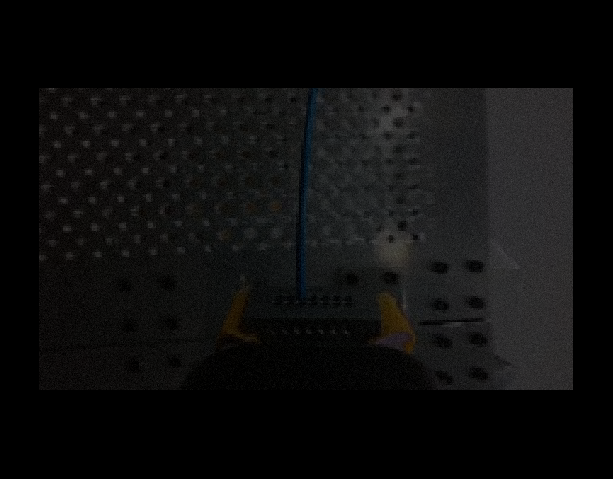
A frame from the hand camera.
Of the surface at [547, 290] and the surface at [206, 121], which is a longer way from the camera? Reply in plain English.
The surface at [547, 290] is deeper.
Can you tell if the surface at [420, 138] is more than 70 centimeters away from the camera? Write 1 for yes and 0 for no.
0
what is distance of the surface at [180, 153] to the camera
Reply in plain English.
About 28.1 centimeters from the camera.
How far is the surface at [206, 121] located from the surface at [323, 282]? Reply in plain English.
About 14.9 centimeters apart.
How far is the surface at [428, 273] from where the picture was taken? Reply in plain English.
The camera is 30.5 centimeters from the surface at [428, 273].
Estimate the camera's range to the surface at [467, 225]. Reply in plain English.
Somewhere near 30.5 centimeters.
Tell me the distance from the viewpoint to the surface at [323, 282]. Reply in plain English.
Estimated at 29.8 centimeters.
